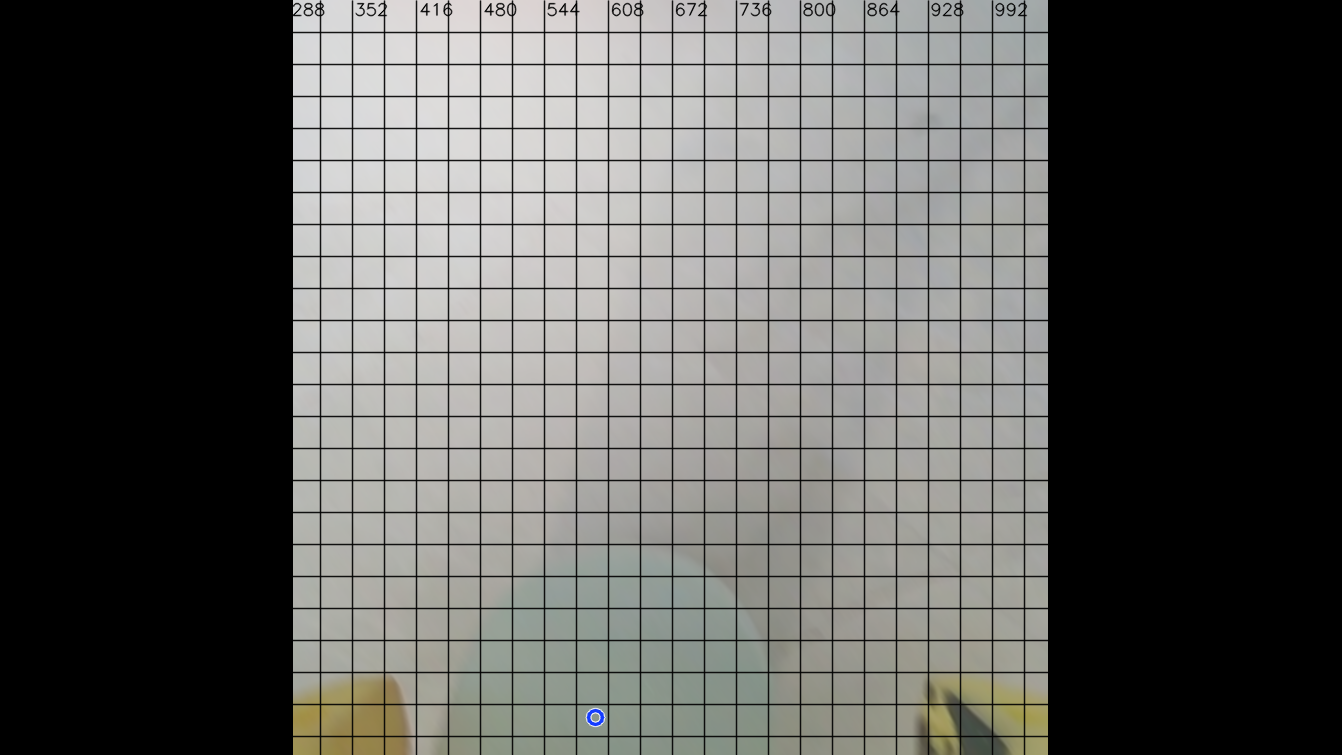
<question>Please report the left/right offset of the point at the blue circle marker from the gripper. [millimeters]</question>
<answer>Left by 8 mm</answer>
